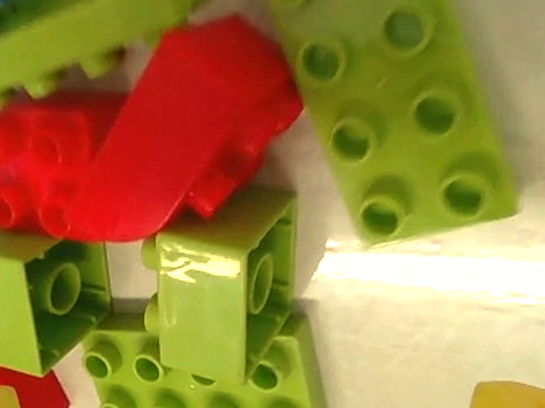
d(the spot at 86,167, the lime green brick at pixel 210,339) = 1.8 inches.
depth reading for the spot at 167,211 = 4.8 inches.
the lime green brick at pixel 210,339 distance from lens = 5.0 inches.
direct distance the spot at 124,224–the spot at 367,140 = 2.0 inches.
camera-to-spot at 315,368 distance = 6.2 inches.
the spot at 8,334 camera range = 5.9 inches.
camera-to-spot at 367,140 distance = 4.9 inches.
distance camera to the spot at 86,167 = 5.5 inches.
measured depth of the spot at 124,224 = 5.0 inches.
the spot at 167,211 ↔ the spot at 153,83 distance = 1.0 inches.
